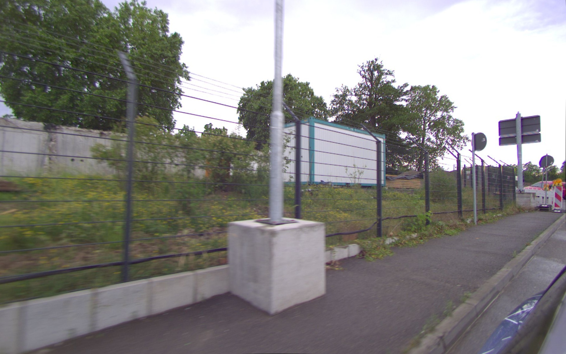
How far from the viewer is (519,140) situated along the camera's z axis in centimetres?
1653

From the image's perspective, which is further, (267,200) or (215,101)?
(267,200)

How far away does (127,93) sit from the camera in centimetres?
299

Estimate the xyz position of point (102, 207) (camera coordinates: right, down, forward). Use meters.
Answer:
(-2.85, 0.53, 4.73)

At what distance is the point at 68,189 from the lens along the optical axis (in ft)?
18.9

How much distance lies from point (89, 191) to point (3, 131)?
12.2m

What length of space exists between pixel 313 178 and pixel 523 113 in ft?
43.4

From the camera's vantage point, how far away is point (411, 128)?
50496mm

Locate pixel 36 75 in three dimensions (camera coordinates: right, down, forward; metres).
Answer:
(-2.12, -0.82, 2.55)

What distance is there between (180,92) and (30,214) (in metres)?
2.73

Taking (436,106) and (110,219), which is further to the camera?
(436,106)

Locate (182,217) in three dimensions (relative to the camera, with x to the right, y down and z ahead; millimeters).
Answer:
(-1683, 739, 5100)

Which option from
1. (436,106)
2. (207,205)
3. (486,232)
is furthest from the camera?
(436,106)

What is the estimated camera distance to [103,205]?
4.70 metres

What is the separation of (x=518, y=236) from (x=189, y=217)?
7.76 meters

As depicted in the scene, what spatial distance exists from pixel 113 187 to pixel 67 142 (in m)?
12.2

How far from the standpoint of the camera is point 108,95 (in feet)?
9.59

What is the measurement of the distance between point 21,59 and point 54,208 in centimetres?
265

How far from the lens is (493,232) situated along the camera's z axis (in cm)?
773

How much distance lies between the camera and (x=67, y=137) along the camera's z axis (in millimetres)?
14932

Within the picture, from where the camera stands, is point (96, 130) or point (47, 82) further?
point (96, 130)

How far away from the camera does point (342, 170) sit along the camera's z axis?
45.1 ft

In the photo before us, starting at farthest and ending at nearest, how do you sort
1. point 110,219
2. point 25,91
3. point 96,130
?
point 25,91 > point 96,130 > point 110,219
